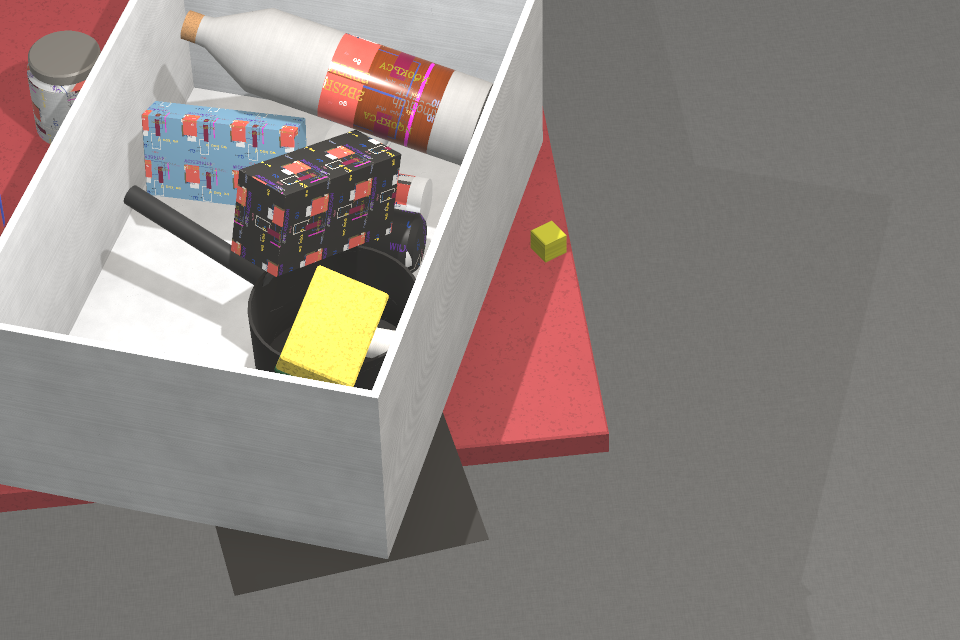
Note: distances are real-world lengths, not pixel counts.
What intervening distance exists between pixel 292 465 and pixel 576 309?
41.9cm

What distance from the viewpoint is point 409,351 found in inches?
104.27

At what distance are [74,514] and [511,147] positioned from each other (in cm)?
113.3

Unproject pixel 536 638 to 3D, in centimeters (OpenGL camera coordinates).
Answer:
(7.1, -40.3, -367.5)

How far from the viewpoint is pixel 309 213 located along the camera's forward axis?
2.786m

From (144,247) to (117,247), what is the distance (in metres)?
0.028

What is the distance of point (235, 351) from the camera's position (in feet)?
9.519

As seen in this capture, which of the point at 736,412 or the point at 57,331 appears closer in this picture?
the point at 57,331

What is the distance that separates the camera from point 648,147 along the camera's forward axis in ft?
14.176

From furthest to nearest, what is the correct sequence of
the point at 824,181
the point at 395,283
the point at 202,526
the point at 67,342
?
the point at 824,181 > the point at 202,526 > the point at 395,283 > the point at 67,342

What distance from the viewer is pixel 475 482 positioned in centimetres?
386.1

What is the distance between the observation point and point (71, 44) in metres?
3.083

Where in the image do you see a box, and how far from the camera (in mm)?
[210, 148], 2930 mm

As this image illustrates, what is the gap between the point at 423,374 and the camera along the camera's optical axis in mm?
2725

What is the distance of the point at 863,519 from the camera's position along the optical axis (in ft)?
12.480

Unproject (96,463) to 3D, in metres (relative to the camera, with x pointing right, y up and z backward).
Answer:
(-0.360, -0.135, -2.725)

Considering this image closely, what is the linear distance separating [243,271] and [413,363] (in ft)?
0.852

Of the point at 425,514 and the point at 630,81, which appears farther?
the point at 630,81

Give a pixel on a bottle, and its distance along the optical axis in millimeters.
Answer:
(345, 79), 2847 millimeters
